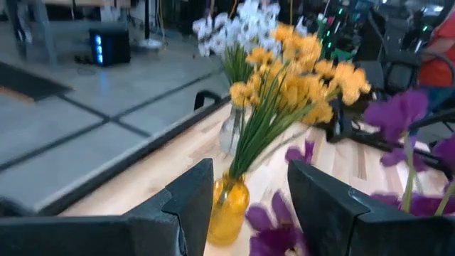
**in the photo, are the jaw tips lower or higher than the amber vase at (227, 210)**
higher

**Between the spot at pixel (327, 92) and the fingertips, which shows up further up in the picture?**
the spot at pixel (327, 92)

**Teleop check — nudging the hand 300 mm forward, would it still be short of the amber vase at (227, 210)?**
no

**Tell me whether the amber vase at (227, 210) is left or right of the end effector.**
left

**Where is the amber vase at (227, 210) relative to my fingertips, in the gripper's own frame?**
left by 14 mm, down by 170 mm, forward by 181 mm

